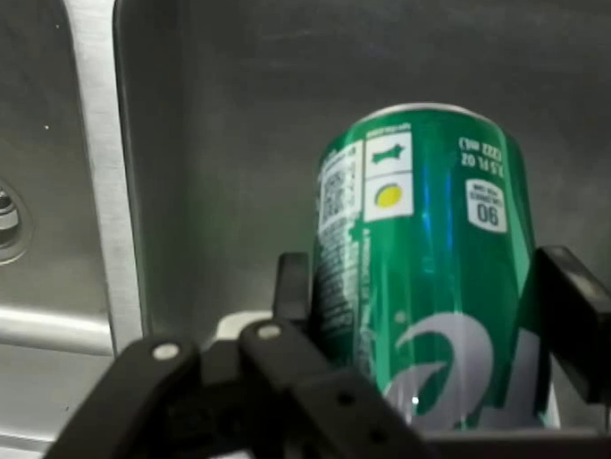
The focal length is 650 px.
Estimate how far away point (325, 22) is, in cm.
43.4
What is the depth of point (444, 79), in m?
0.455
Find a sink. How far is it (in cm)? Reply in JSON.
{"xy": [101, 106], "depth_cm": 35.2}
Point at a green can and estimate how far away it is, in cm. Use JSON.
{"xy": [427, 206], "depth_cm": 14.5}
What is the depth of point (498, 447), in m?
0.094
